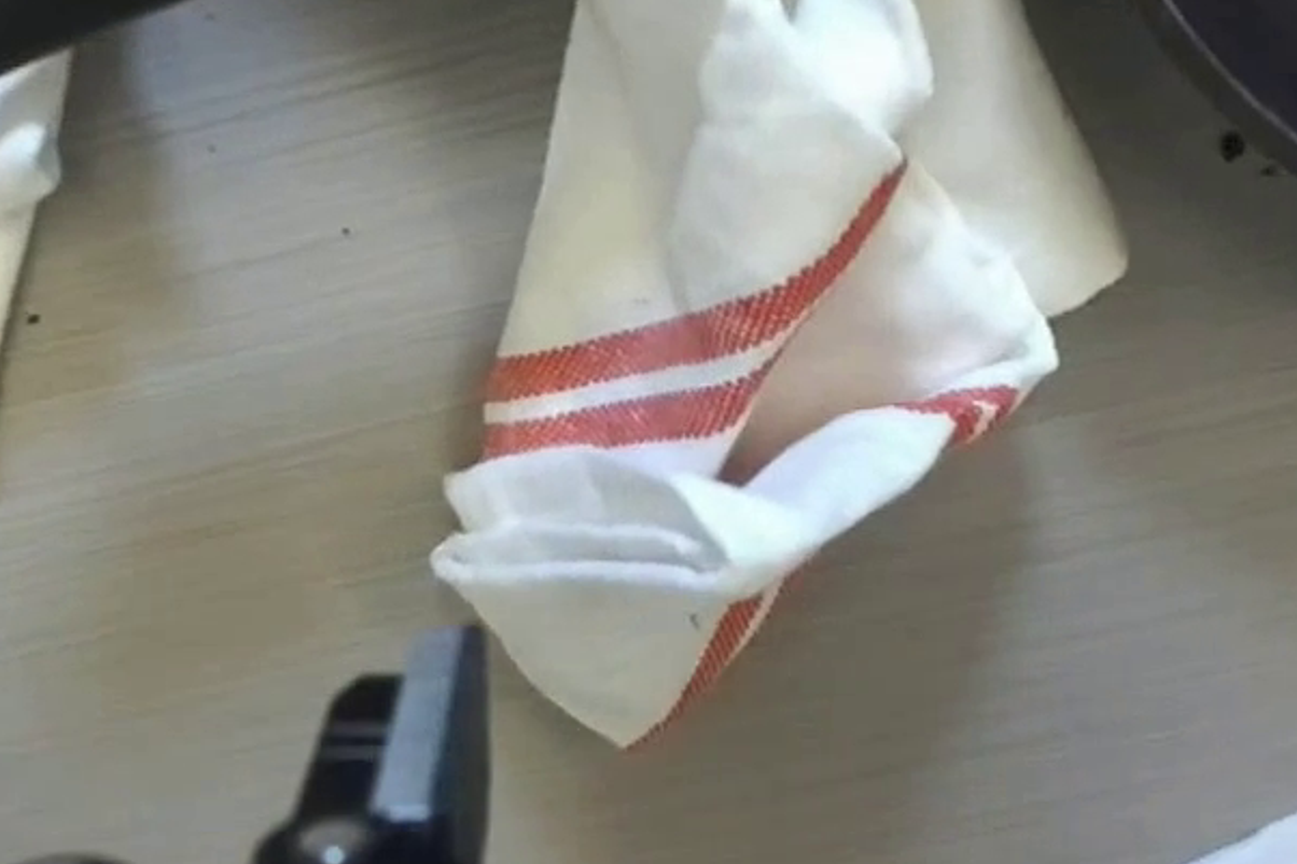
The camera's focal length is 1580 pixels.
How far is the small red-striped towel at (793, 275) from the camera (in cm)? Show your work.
Real size ≈ 10.5 cm
Edge pixels: (569, 26), (949, 449)
Size in pixels = √((949 − 569)² + (449 − 26)²) = 569 px
Distance from the camera = focal length × real size ÷ size in pixels = 1580 × 10.5 ÷ 569 = 29.2 cm
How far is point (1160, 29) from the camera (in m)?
0.26
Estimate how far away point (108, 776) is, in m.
0.41
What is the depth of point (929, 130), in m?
0.29
